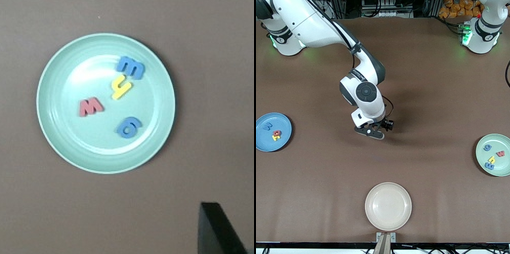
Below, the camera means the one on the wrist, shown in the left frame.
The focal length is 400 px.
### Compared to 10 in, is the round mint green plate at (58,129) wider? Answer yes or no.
No.

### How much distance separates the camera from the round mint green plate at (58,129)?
0.589 m.

